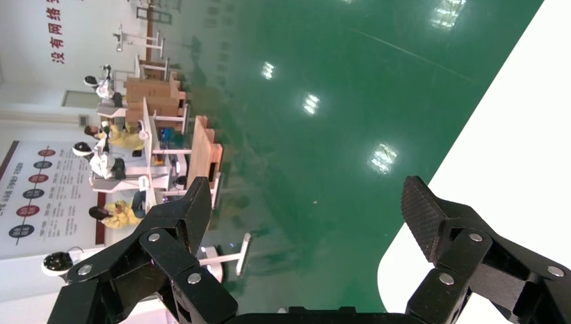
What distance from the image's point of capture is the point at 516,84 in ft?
0.801

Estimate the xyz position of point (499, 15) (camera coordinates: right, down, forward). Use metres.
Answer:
(0.184, -0.126, 0.259)

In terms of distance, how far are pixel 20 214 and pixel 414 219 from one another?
4.981 m

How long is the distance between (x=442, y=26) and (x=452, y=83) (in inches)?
2.41

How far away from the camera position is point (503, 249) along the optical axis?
9.9 centimetres

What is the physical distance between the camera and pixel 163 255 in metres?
0.096

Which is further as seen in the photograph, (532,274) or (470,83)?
(470,83)

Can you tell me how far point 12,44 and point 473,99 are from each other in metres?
6.042

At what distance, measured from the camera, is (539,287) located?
8.6 cm

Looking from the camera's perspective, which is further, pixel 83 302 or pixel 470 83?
pixel 470 83

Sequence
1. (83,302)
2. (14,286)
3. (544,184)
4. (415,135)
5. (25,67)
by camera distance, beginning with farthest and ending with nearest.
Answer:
(25,67) > (14,286) > (415,135) > (544,184) > (83,302)

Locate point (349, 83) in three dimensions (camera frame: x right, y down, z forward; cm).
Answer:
(9.0, -11.0, 42.7)

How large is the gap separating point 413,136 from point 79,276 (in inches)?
12.95

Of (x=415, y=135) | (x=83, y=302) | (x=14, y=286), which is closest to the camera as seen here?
(x=83, y=302)

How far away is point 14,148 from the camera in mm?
4242

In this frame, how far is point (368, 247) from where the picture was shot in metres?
0.419

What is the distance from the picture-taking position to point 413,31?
1.082ft

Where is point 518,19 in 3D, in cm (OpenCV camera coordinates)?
(19.0, -11.7, 24.5)

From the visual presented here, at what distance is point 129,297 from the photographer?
0.101 m

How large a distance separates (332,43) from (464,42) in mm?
213

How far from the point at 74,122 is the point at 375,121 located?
5702 millimetres

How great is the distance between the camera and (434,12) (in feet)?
1.018

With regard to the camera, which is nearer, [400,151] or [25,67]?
[400,151]
